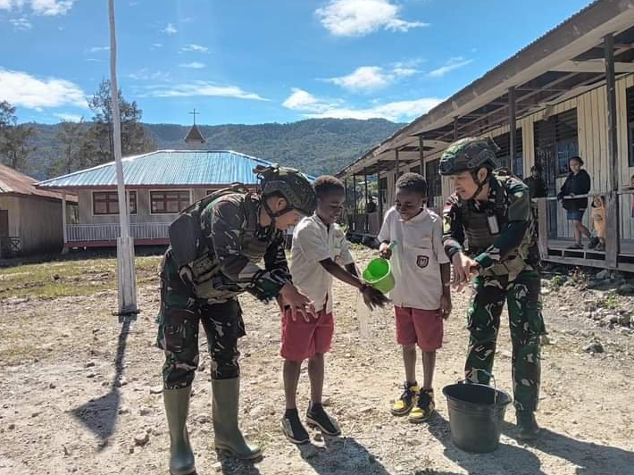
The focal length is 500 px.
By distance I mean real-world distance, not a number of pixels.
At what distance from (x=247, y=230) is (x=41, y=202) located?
26.4m

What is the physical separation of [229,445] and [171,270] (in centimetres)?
109

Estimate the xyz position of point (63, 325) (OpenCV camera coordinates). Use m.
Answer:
(-3.46, 1.20, 6.89)

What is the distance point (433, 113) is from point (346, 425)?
8872mm

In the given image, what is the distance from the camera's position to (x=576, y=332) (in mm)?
5432

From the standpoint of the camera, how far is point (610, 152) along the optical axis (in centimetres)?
671

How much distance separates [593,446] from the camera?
2.91m

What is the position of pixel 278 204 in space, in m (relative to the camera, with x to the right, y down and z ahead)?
(-0.20, -0.17, 2.56)

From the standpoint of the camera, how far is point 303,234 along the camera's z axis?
118 inches

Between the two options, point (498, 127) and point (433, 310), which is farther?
point (498, 127)

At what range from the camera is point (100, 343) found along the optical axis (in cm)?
580

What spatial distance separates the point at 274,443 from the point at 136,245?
20.4 meters

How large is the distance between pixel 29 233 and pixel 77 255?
4.65 metres

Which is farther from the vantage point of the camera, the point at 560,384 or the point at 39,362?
the point at 39,362

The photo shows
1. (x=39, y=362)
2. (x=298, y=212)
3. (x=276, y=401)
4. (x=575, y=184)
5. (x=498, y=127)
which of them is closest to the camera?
(x=298, y=212)

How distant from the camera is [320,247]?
297 cm

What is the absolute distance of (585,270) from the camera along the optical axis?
7923 mm

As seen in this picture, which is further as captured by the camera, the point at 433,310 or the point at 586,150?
the point at 586,150

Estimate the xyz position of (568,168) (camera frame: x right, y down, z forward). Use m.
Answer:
(5.17, -1.42, 10.39)

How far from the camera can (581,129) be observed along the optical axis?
9.85 meters

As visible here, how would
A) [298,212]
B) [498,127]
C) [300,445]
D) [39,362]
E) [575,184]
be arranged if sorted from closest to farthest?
[298,212], [300,445], [39,362], [575,184], [498,127]

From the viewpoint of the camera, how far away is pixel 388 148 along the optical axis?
49.0 feet

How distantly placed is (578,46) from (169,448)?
679cm
